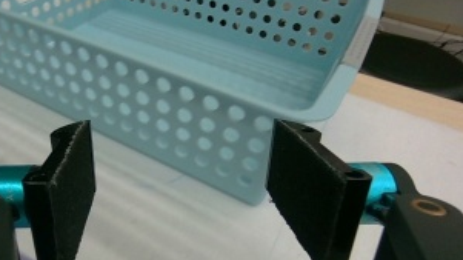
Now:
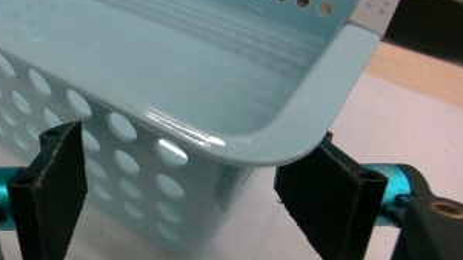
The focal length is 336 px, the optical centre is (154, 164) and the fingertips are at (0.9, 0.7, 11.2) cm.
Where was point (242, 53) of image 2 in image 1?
[267, 82]
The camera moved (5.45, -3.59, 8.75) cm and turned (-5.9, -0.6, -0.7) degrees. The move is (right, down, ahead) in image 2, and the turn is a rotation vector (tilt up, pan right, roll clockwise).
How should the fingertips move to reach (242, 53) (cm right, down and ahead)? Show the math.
In image 1: (267, 82)
Lens distortion: small
With the camera's turn undone = (267, 82) rotated by (5.9, 0.6, 0.7) degrees = (276, 45)
Parallax in x = 276 - 242 = 34 px
Pixels from centre = 276 - 154 = 122 px
Depth = (focal length × move right - pixels from centre × move ahead) / parallax = (336 × 5.45 - 122 × 8.75) / 34 = (1831.2 - 1067.5) / 34 = 763.7 / 34 = 22.5 cm
Right of the camera = (x - centre x) × depth / focal length = (242 - 154) × 22.5 / 336 = 5.9 cm
Down from the camera = (y - centre y) × depth / focal length = (53 - 164) × 22.5 / 336 = -7.4 cm
Offset = (right, down, depth) - fingertips = (5.9, -7.4, 22.5) - (0.9, 0.7, 11.2) = (5.0, -8.1, 11.3) cm
Between the fingers? no
